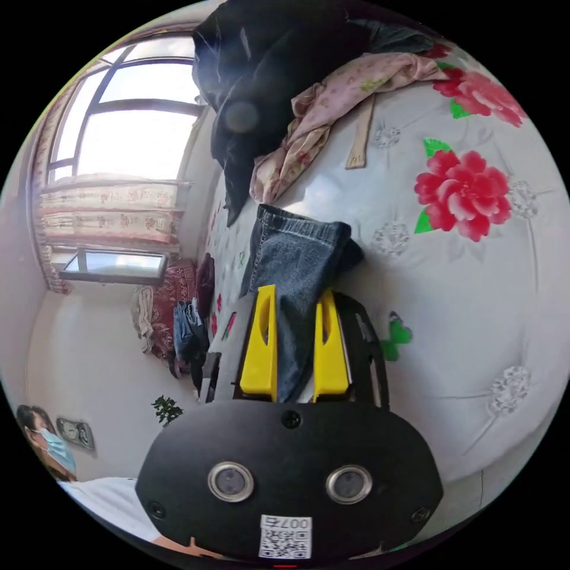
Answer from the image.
[request] What distance separates the surface at (319, 207) from the camera, in cm?
[reply] ~18.5 centimetres
[request] Estimate the distance between the camera and the surface at (354, 387). Measure in cm.
[reply] ~5.8 centimetres
[request] How far off is the surface at (317, 145) from the surface at (319, 207), in cm?
[reply] ~10.2 centimetres
[request] At what distance from the camera does the surface at (377, 182) appear, in cm?
[reply] ~12.1 centimetres
[request] Do you think the surface at (364, 228) or the surface at (317, 145) is closer to the camera?
[reply] the surface at (364, 228)
[request] Is the surface at (201, 219) farther from the camera than the surface at (351, 388)?
[reply] yes
